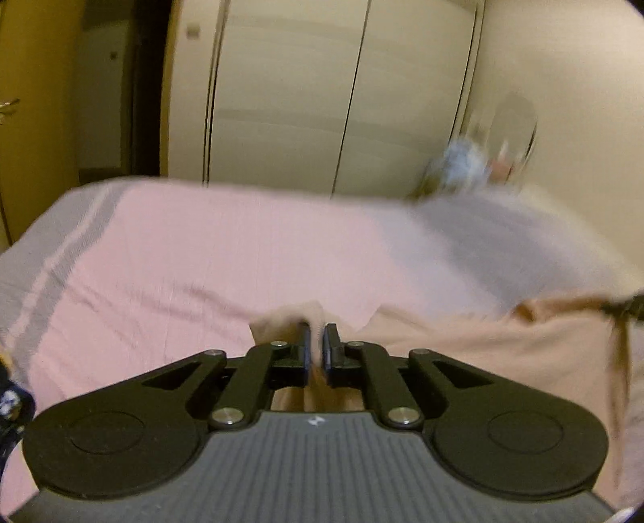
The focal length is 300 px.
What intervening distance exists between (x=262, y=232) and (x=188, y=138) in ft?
3.88

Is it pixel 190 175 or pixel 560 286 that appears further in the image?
pixel 190 175

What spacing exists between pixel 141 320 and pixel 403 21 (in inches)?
82.14

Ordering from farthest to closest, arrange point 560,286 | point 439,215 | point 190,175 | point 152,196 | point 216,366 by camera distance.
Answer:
point 190,175 → point 439,215 → point 152,196 → point 560,286 → point 216,366

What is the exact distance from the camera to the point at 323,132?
173.1 cm

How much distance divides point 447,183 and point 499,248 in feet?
2.47

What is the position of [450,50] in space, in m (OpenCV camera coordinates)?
(0.896, -1.464, 1.525)

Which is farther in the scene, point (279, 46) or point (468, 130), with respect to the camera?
point (468, 130)

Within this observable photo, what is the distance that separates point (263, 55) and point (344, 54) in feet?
1.59

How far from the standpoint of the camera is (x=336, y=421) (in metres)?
0.06

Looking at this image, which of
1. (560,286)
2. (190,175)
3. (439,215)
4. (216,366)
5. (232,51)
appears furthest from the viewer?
(190,175)

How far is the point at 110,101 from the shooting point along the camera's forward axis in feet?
5.82

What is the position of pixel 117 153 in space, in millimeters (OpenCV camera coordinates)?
(-1707, -955, 2027)

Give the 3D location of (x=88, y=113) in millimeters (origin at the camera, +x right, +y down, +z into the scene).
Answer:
(-1954, -1290, 1764)

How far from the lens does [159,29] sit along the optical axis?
1.69 m

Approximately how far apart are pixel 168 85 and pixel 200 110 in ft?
0.90

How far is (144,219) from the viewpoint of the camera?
77.4cm

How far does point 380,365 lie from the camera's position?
90 millimetres

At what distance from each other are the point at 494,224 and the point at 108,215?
1.29 metres

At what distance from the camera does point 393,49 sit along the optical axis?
1.51 meters

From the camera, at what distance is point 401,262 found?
0.87 m

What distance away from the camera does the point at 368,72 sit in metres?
1.57
